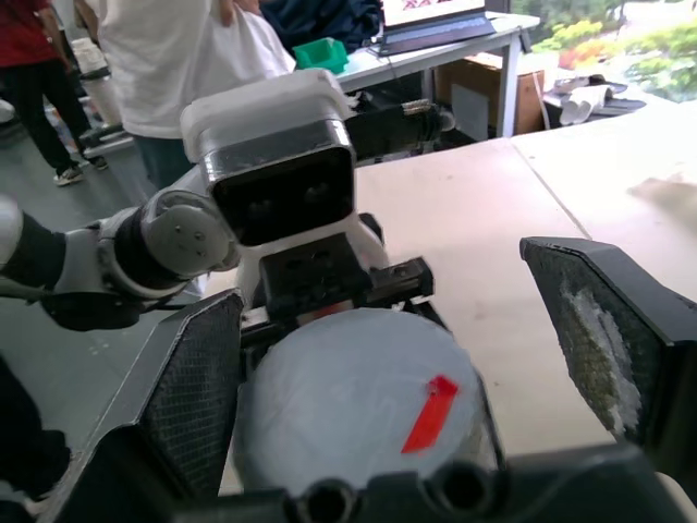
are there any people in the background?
yes, a couple of people are standing in the background.
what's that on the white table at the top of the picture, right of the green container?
it's an open laptop.
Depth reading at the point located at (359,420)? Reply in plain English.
8.1 centimetres.
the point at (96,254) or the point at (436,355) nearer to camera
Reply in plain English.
Pretty sure it's the point at (436,355).
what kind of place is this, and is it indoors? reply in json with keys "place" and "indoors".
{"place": "a workspace or lab with tables and robot equipment", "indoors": true}
